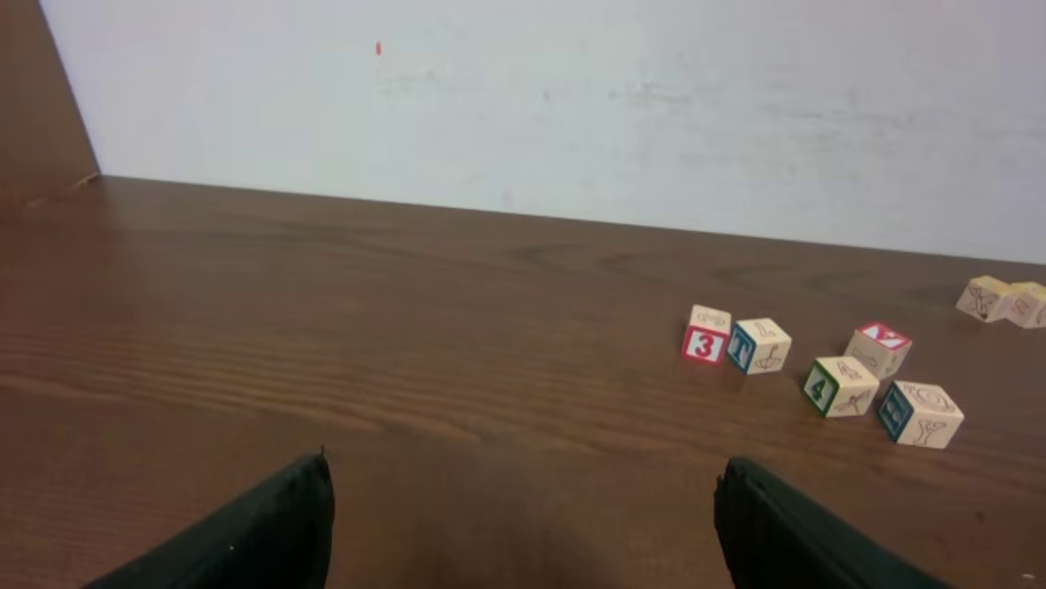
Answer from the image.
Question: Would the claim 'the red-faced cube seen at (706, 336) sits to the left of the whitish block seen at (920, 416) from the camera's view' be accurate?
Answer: yes

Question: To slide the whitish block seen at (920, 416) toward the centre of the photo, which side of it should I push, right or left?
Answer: right

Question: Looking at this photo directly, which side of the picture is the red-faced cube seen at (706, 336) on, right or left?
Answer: right

